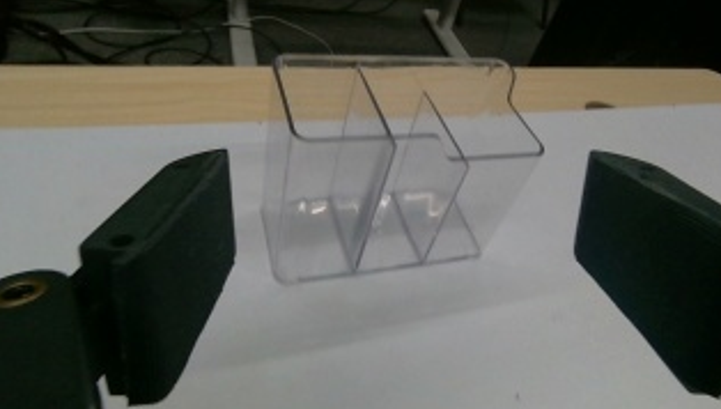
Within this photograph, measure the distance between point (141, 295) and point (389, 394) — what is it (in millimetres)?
190

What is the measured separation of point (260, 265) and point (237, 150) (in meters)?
0.090

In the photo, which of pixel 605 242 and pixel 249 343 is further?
pixel 249 343

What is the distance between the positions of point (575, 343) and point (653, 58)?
4.233ft

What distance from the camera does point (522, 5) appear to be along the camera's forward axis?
81.57 inches

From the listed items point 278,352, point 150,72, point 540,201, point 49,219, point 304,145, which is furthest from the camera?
point 150,72

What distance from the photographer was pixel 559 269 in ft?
1.003

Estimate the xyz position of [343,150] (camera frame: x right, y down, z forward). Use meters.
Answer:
(-0.007, -0.023, 0.210)

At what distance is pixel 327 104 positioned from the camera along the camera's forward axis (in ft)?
0.832

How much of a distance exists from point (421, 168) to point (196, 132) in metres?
0.172

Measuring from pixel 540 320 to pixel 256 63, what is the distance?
128.4 cm

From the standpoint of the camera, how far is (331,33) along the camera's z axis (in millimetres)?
1642

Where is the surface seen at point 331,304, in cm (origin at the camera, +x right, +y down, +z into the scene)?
(-1.5, 5.2, 26.3)

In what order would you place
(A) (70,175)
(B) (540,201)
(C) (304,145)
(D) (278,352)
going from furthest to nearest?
(B) (540,201)
(A) (70,175)
(D) (278,352)
(C) (304,145)

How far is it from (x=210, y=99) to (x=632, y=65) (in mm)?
1310

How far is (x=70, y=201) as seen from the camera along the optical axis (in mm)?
273

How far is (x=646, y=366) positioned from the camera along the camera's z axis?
273 millimetres

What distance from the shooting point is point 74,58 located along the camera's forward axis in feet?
4.300

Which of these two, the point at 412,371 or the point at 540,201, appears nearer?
the point at 412,371

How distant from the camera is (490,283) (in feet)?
0.954

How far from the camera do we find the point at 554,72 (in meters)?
0.518

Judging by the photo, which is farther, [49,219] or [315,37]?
[315,37]

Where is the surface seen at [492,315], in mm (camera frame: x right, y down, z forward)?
(73, 61, 277)
